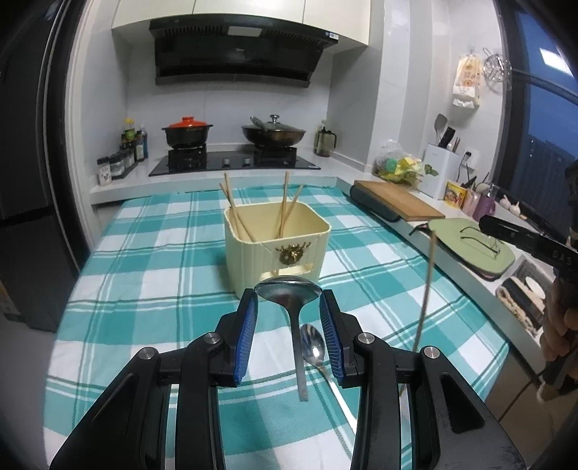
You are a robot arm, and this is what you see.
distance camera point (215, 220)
Around 603 millimetres.
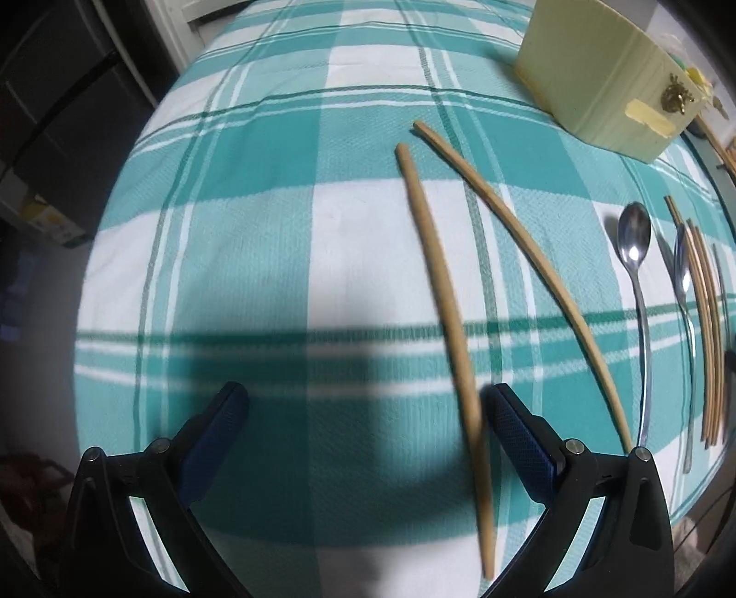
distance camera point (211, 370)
Around 113 millimetres.
